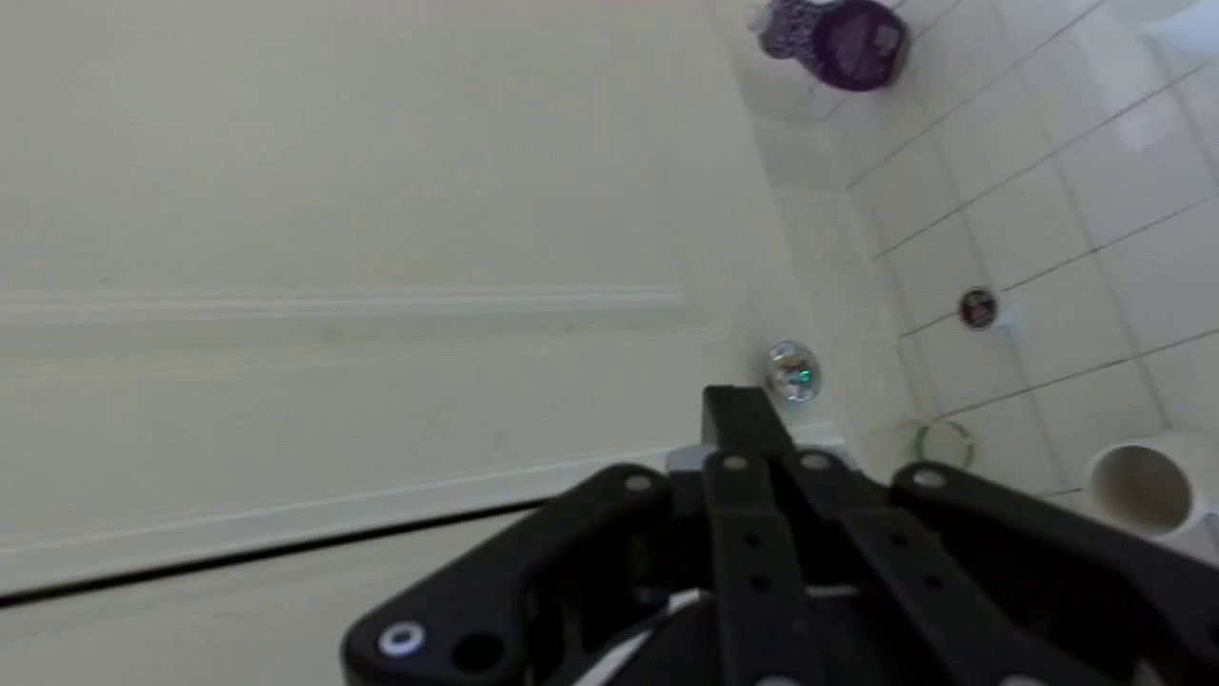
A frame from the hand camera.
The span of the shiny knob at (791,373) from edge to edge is 27 mm.
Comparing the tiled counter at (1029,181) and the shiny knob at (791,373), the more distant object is the tiled counter.
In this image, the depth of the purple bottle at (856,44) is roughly 835 mm.
